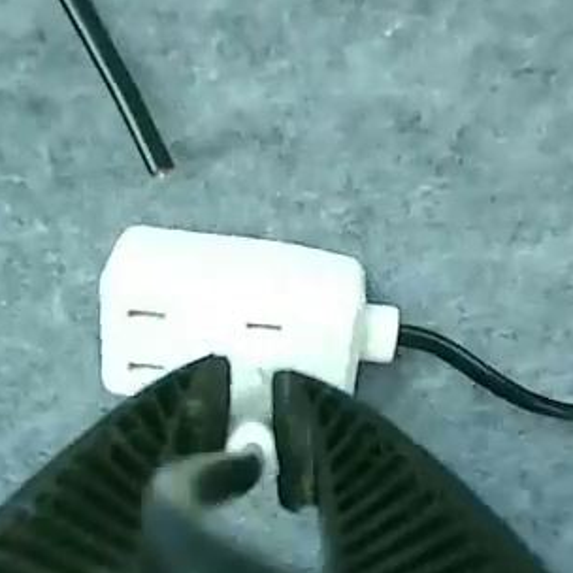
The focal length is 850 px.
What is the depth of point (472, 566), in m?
0.087
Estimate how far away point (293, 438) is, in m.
0.118
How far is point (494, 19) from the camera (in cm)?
15.1
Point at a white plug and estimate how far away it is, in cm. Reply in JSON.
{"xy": [264, 304], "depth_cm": 15.5}
